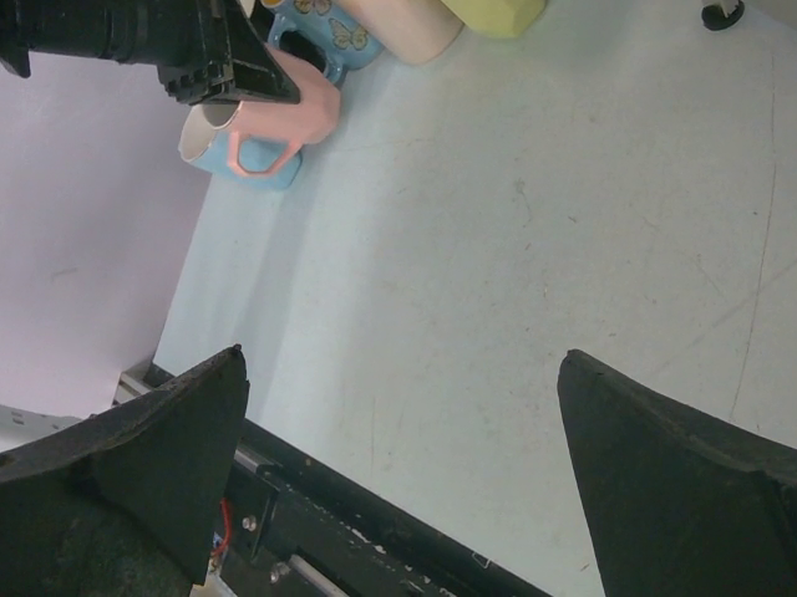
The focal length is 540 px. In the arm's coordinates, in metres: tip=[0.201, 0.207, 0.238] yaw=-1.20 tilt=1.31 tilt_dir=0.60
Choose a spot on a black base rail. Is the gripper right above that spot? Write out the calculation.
Black base rail: at (399, 541)
Spot straight below the gripper: (656, 424)
Offset right in the image ≈ -0.203 m
Offset up in the image ≈ -0.075 m
Image right, in the arm's axes = (cos(yaw), sin(yaw)) = (cos(-1.20), sin(-1.20)) = (0.362, -0.932)
Image up, in the arm's axes = (-sin(yaw), cos(yaw)) = (0.932, 0.362)
Move = offset right * image right + offset up * image up = -0.203 * (0.362, -0.932) + (-0.075) * (0.932, 0.362) = (-0.143, 0.162) m
New position = tip + move = (0.201, 0.207) + (-0.143, 0.162) = (0.058, 0.369) m
Length of the move = sqrt((-0.143)^2 + 0.162^2) = 0.216 m
Lined up (within 0.02 m)? 0.216 >= 0.02, so no
